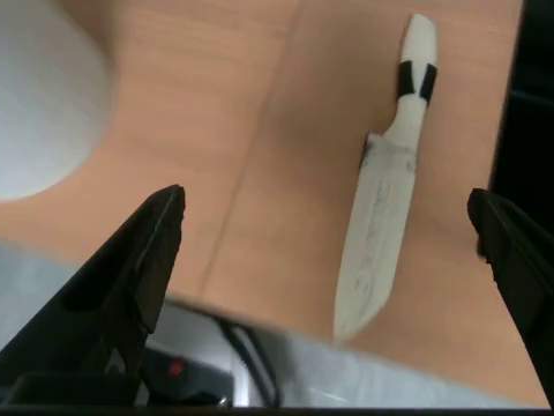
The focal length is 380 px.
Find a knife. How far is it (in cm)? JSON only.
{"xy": [383, 208], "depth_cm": 31.3}
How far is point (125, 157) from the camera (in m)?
0.34
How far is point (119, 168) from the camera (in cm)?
33.6
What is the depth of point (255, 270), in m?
0.32
